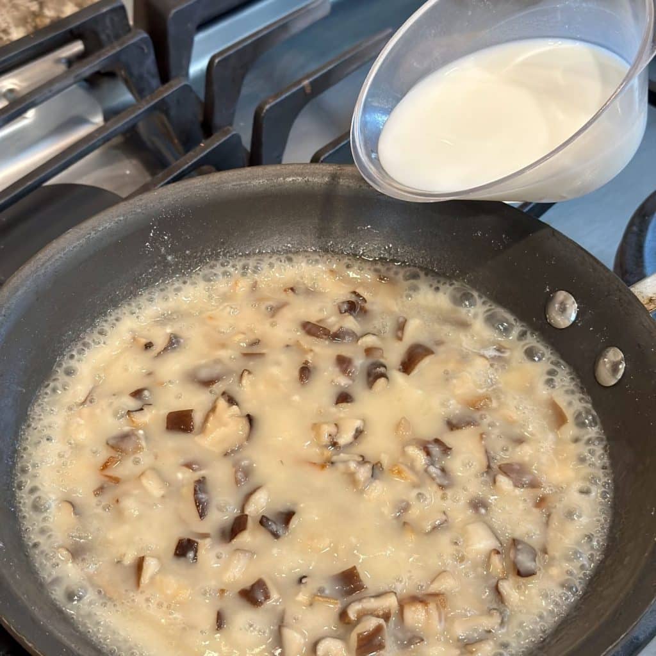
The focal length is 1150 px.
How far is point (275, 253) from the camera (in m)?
0.451
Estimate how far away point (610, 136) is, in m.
0.377
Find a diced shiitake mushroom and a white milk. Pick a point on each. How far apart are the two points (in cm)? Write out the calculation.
Diced shiitake mushroom: at (224, 426), depth ≈ 39.7 cm
White milk: at (514, 119), depth ≈ 39.8 cm
Gap in the image plane ≈ 14.7 cm
Depth gap = 39.8 - 39.7 = 0.1 cm
Straight-line distance = sqrt(gap in the image plane^2 + depth gap^2) = sqrt(14.7^2 + 0.1^2) = 14.7 cm
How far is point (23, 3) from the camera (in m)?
0.525
